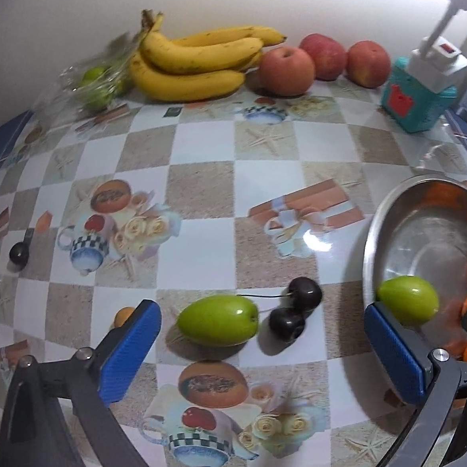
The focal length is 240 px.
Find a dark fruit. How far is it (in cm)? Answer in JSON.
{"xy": [285, 322], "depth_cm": 15.6}
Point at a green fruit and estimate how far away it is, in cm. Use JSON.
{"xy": [217, 320], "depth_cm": 14.6}
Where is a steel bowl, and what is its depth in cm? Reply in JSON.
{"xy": [431, 229], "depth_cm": 20.9}
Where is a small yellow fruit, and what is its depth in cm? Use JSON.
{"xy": [120, 315], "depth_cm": 15.2}
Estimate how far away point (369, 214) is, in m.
0.214
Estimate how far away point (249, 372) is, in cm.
16.0
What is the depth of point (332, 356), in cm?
16.5
